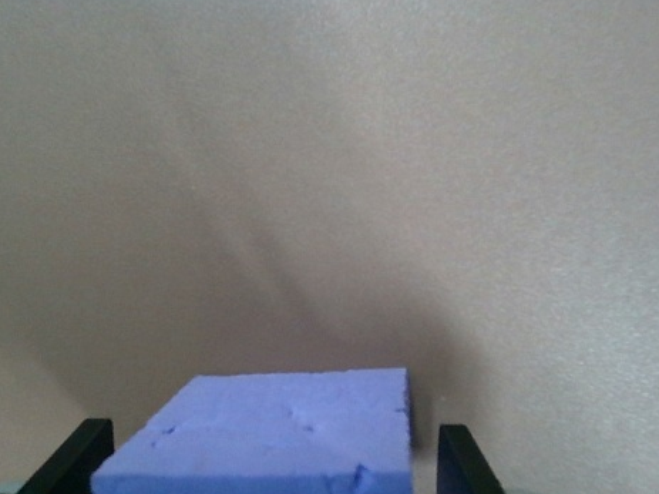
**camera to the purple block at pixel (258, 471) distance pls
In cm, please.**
10.2

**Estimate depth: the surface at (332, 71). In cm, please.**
15.0

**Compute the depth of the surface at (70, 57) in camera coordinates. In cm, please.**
15.7

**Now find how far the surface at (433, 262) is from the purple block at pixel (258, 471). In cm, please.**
7.5

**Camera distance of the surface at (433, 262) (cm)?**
15.2

